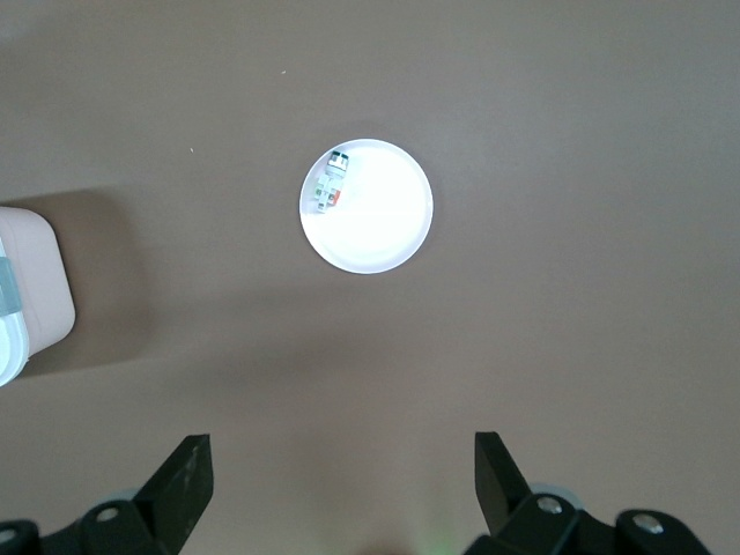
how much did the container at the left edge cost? i can't tell its price from a photo.
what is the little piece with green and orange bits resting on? it's resting on the round white plate.
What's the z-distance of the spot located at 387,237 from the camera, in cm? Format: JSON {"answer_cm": 63.4}
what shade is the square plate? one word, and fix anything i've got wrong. round
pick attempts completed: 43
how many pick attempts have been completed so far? 43 pick attempts have been completed.
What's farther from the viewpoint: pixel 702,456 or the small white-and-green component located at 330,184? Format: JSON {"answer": "pixel 702,456"}
